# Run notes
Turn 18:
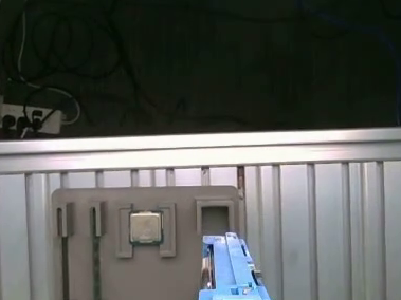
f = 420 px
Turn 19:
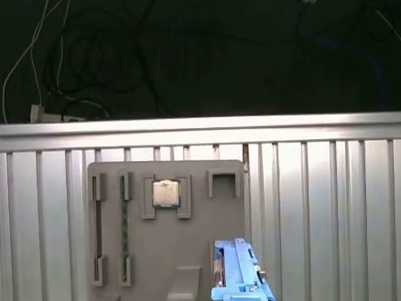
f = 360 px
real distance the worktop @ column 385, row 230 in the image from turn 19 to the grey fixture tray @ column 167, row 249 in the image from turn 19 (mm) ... 301
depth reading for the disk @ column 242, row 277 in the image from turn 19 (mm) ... 164
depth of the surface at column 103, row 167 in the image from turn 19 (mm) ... 488
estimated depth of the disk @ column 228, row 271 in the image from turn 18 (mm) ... 178
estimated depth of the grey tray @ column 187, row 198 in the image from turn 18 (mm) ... 466
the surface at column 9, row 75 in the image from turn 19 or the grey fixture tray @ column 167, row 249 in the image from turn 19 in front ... grey fixture tray @ column 167, row 249 in the image from turn 19
